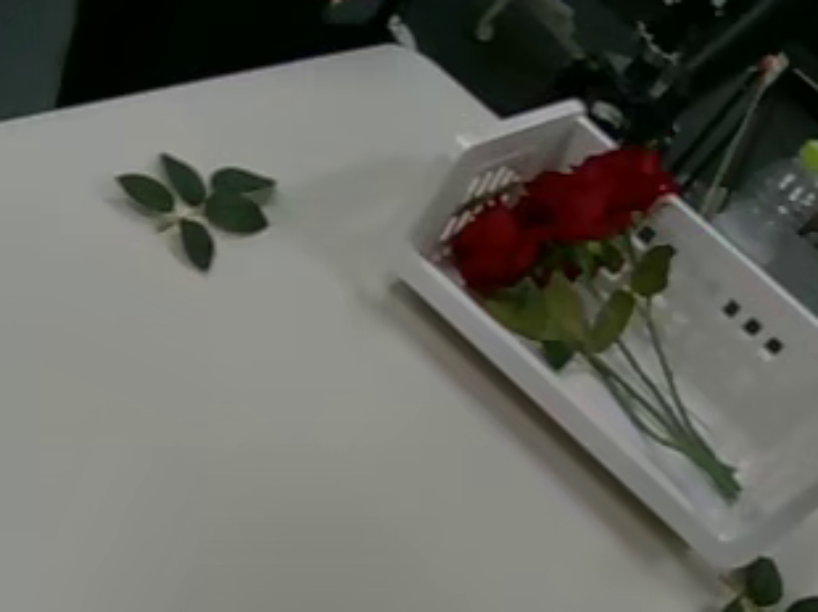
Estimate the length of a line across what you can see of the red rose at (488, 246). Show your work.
Physical span ≈ 6.1 cm
Edge pixels: (466, 224), (520, 278)
Span in pixels = sqrt((520 - 466)^2 + (278 - 224)^2) = 76 px
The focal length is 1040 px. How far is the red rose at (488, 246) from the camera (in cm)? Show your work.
Depth = focal length * physical span / span in pixels = 1040 * 6.1 / 76 = 83.5 cm
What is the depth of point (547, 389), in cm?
75.7
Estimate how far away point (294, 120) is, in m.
0.92
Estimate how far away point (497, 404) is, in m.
0.78
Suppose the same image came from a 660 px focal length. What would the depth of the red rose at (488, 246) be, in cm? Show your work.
Depth = focal length * physical span / span in pixels = 660 * 6.1 / 76 = 53.0 cm
